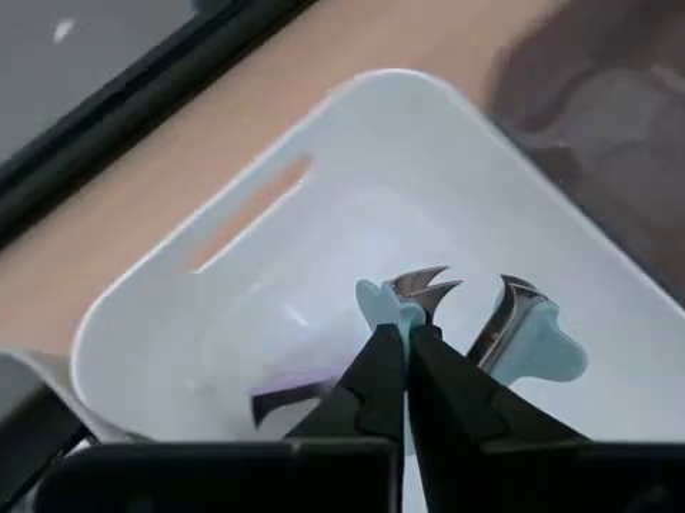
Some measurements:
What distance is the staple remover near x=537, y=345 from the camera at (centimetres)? I'd say 12.8 cm.
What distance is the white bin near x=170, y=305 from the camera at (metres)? Looks like 0.152 m.
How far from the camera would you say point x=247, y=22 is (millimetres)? The camera is 221 mm from point x=247, y=22.
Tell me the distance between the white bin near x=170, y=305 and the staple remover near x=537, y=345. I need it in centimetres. My estimate is 11.4 cm.
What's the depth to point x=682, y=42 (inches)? 9.0 in from the camera.
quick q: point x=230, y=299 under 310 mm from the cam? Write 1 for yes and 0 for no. 1
